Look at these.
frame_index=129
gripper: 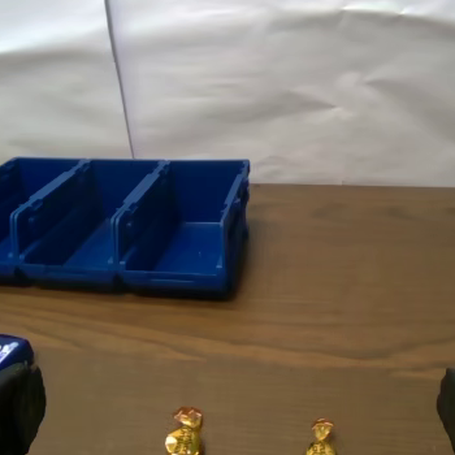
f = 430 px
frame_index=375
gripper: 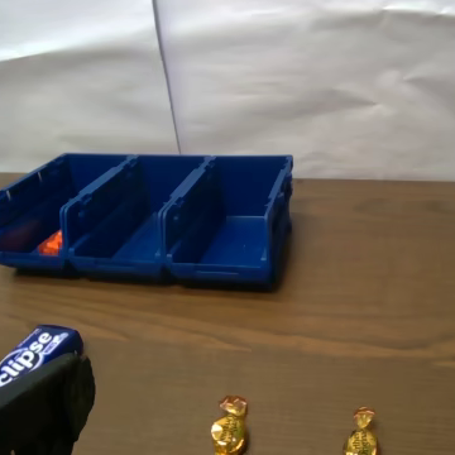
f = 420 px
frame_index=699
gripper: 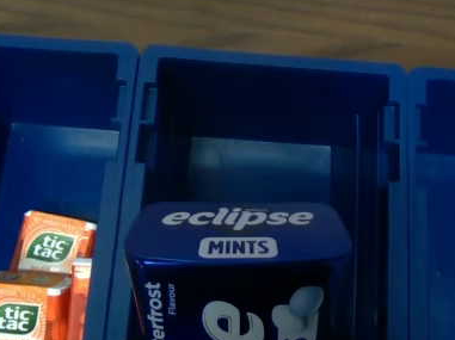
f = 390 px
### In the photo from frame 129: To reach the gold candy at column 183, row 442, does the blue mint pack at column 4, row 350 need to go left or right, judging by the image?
Right.

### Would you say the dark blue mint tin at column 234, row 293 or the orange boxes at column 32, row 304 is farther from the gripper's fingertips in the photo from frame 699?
The orange boxes.

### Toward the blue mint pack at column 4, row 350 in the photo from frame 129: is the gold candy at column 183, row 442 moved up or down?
Up.

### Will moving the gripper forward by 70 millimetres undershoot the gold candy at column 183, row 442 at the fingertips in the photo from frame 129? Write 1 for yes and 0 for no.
1

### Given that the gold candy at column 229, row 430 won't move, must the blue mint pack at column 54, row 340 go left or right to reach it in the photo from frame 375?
Right.

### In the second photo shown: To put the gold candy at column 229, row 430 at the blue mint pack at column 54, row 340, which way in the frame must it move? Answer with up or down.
Up.

